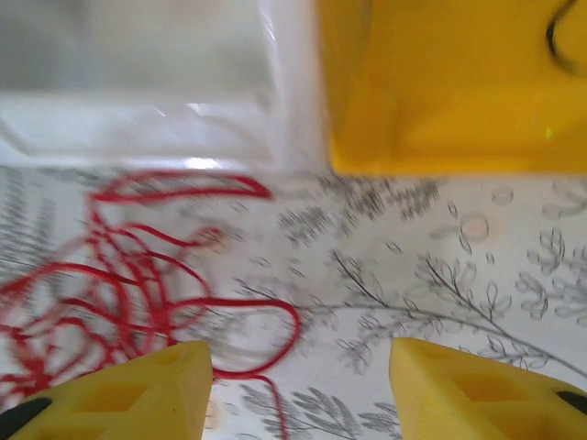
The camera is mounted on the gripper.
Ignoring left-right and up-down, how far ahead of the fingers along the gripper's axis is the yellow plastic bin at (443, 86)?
Around 56 mm.

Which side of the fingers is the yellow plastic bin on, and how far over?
48 mm right.

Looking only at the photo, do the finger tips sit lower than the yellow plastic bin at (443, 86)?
Yes.

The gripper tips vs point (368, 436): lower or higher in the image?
Higher.

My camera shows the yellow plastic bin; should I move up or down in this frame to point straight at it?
Up.

